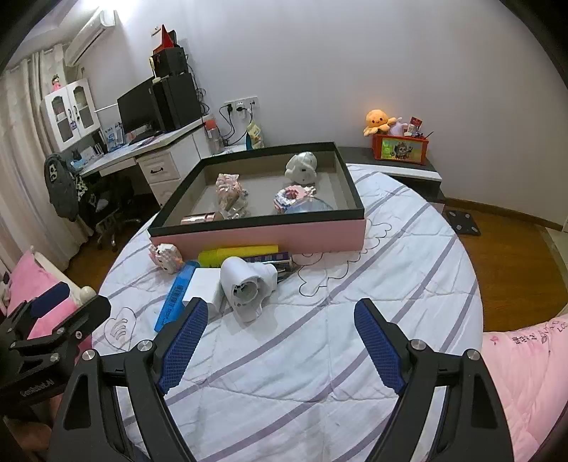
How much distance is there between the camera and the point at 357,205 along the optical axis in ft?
0.794

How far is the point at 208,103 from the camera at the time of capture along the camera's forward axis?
1.277 meters

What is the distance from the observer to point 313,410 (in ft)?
0.447

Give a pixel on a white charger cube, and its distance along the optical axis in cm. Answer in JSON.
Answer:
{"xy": [204, 284], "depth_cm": 22.7}

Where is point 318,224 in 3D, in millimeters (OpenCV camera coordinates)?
(42, -21, 235)

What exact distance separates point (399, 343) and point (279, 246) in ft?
0.649

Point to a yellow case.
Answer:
(238, 252)

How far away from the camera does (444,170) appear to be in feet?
3.854

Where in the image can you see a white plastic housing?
(249, 286)

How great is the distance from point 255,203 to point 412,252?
0.249 m

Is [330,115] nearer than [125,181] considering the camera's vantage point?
Yes

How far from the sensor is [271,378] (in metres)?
0.163

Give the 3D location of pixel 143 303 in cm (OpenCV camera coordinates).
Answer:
(-17.6, 7.7, 23.7)

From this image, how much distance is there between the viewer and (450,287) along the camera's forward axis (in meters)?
0.187

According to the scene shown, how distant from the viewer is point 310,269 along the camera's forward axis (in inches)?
9.70

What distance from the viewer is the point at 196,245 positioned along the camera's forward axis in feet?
0.876

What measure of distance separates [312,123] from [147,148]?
40.91 inches

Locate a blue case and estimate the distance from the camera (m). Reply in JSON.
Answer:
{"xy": [176, 295], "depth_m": 0.227}

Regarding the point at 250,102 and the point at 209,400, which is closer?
the point at 209,400

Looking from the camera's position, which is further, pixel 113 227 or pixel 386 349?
pixel 113 227

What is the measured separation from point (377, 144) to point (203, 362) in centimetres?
126.0

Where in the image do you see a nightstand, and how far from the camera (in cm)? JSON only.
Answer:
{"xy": [394, 167], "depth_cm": 102.6}

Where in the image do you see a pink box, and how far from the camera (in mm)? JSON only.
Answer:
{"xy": [263, 236], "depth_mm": 251}
